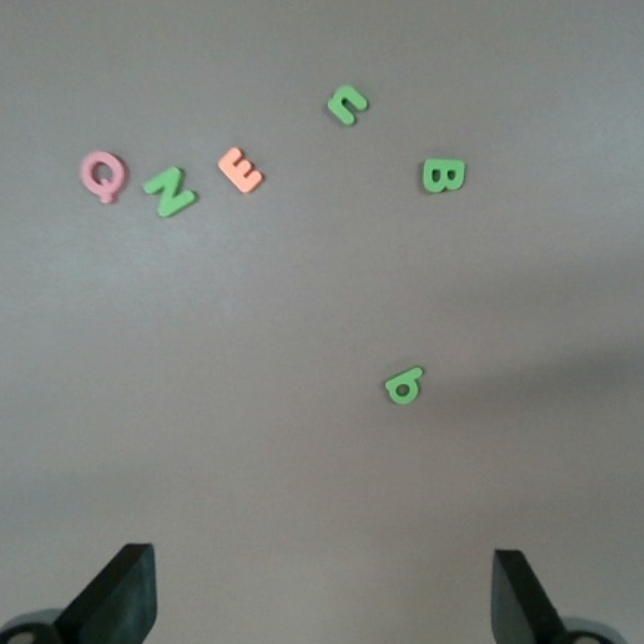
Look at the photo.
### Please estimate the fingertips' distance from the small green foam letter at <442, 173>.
0.367m

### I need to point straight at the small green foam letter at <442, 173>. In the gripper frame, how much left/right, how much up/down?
right 0.075m, up 0.185m

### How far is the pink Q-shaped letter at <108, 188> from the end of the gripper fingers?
0.408m

